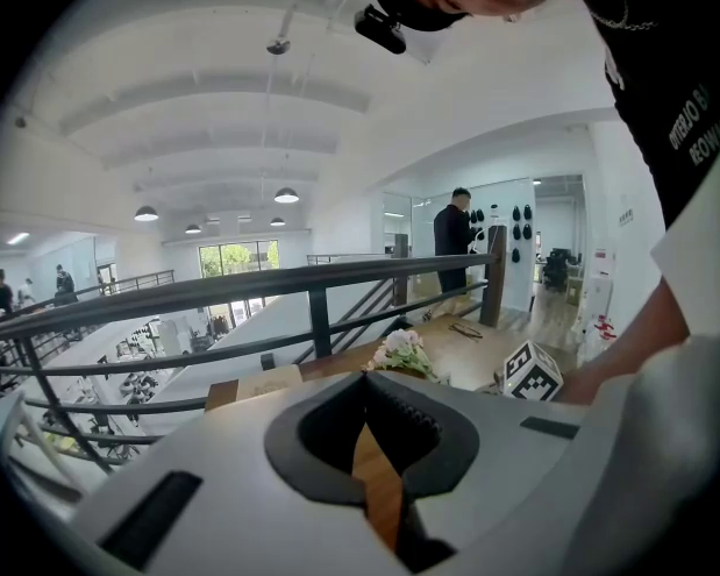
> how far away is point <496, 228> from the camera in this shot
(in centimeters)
Looks like 131 centimeters.
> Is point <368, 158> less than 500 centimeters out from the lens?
Yes.
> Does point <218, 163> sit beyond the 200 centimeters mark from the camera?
Yes.
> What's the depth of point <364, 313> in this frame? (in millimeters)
It's about 2437 millimeters away.
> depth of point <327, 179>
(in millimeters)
Looks like 4267 millimeters.
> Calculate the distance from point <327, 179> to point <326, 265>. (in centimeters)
It's about 473 centimeters.
